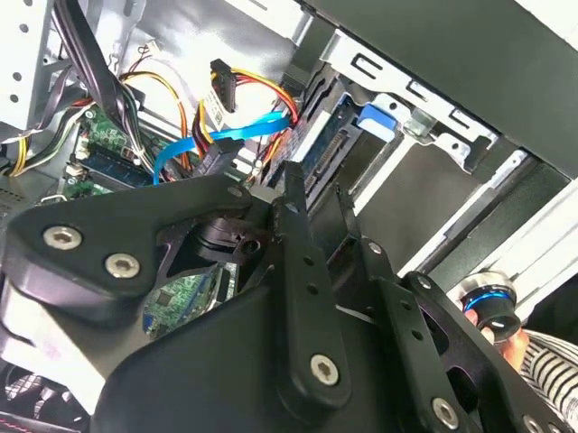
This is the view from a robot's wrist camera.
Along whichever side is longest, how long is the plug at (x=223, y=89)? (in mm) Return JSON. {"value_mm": 23}
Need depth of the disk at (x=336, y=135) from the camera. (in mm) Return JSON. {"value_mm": 170}
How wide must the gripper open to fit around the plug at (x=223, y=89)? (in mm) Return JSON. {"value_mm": 12}
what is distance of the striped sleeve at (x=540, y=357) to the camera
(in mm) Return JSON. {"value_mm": 663}
